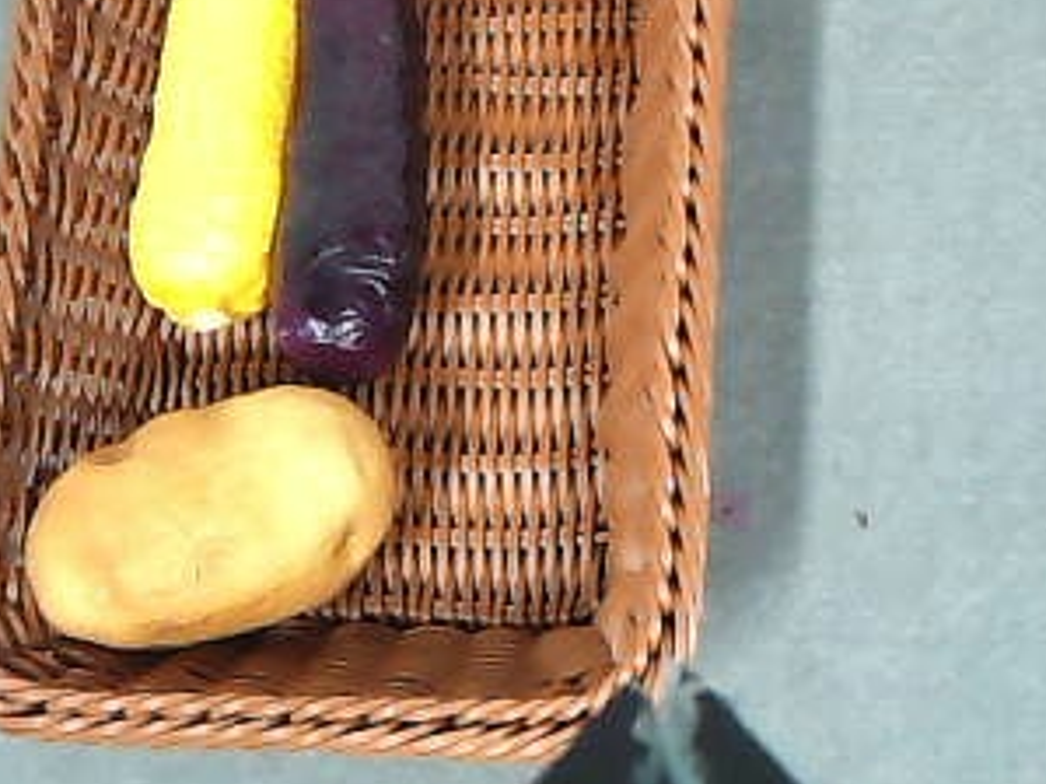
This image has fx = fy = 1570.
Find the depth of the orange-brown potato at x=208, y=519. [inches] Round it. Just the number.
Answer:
15
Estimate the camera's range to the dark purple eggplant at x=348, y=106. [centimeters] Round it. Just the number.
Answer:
42
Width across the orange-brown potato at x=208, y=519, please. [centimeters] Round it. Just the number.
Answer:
6
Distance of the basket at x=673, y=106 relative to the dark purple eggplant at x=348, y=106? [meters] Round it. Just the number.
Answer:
0.09
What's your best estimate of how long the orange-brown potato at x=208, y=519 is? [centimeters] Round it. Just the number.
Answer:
9
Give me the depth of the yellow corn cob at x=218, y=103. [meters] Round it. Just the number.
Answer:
0.43
